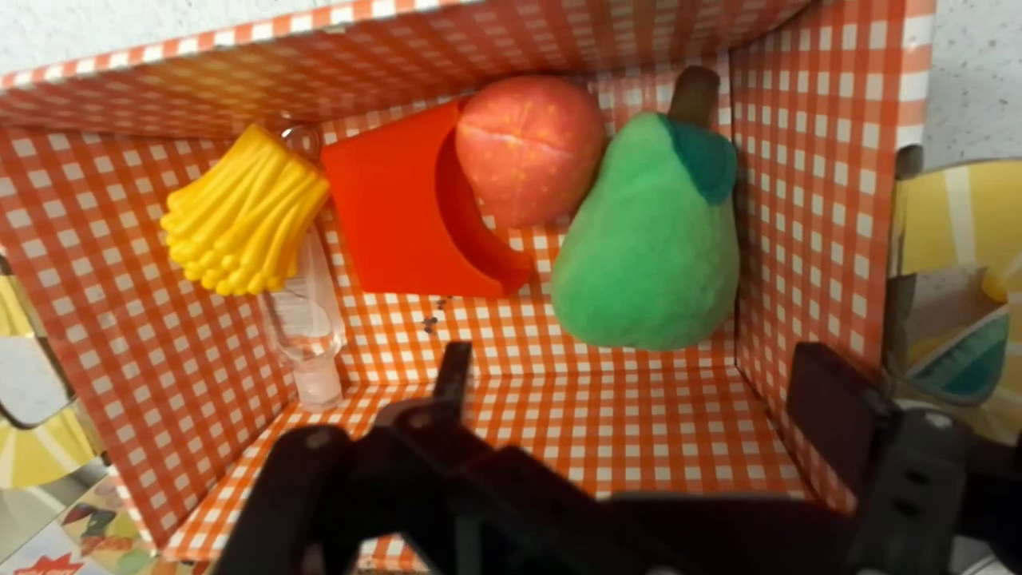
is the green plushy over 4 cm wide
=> Yep.
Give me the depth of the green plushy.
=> I'd say 18.0 cm.
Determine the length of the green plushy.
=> It comes to about 7.7 cm.
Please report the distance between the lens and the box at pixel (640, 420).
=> Its depth is about 23.9 cm.
